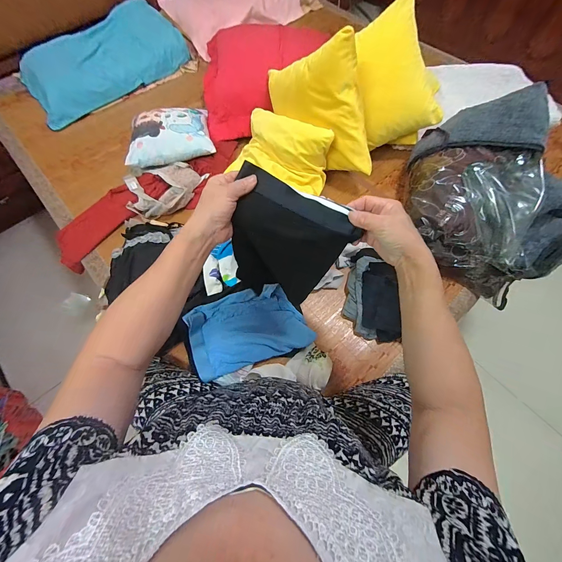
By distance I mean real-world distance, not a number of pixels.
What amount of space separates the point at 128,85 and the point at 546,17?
2.339m

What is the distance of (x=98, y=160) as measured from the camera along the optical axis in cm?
100.6

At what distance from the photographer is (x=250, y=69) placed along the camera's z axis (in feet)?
3.080

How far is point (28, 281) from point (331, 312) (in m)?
1.676

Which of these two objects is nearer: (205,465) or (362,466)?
(205,465)

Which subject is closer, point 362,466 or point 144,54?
point 362,466

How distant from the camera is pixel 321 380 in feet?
2.038

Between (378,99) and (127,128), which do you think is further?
(127,128)

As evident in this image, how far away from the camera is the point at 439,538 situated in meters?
0.196

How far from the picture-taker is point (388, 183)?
2.981ft

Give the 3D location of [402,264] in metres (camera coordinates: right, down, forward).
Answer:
(0.178, -0.024, 0.378)

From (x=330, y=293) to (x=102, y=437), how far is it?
612mm

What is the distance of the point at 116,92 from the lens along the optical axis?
3.672ft

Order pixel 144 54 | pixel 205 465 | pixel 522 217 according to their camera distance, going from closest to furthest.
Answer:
pixel 205 465 → pixel 522 217 → pixel 144 54

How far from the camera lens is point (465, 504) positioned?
0.723ft

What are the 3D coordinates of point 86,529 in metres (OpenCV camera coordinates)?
(-0.131, 0.167, 0.174)

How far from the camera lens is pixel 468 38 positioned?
164.6 cm

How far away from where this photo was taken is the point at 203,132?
2.984ft

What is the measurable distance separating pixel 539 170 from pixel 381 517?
2.608 ft

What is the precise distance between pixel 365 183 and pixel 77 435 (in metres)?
0.965

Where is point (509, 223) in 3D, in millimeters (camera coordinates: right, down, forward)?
(555, -139, 627)

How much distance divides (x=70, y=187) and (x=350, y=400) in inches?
45.42

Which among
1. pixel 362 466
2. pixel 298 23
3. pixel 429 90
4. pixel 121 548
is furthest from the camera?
pixel 298 23
